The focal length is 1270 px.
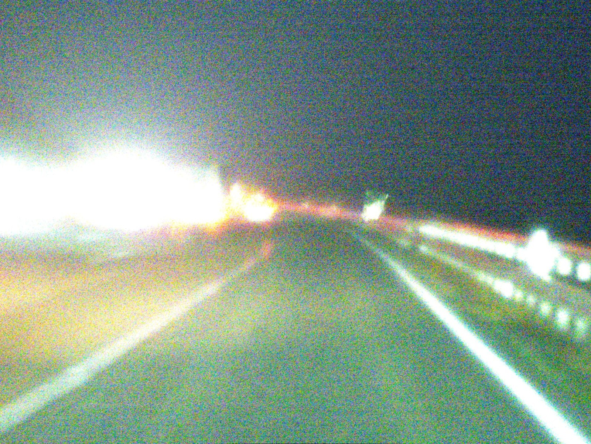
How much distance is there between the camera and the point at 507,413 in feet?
30.6

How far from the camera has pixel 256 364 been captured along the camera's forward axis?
461 inches

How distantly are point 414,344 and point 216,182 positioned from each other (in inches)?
2562

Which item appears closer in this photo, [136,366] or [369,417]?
[369,417]

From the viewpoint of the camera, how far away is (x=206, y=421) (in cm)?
861

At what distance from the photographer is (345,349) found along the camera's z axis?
13012 millimetres

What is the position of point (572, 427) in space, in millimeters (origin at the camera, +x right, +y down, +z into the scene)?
(1944, 1430, 8868)

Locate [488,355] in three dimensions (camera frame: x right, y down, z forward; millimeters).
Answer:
(2016, 1377, 13193)

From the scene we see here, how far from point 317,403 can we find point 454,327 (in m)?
6.28

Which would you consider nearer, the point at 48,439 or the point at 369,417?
the point at 48,439

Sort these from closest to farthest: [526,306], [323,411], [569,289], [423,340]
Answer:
[323,411], [423,340], [569,289], [526,306]

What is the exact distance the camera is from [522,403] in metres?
9.93

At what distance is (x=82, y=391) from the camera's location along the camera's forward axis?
9994 mm

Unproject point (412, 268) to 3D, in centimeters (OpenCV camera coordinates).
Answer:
(269, 105, 2916)

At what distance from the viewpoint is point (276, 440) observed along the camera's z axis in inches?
319

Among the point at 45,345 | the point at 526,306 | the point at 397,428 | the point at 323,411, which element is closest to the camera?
the point at 397,428

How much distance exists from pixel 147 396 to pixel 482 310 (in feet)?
32.1

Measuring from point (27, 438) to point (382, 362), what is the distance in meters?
4.94

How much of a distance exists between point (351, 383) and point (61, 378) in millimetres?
2422

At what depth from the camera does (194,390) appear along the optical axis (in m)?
10.1

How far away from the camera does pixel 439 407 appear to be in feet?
31.9

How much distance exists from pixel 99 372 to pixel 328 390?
6.78ft

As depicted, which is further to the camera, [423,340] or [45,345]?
[423,340]
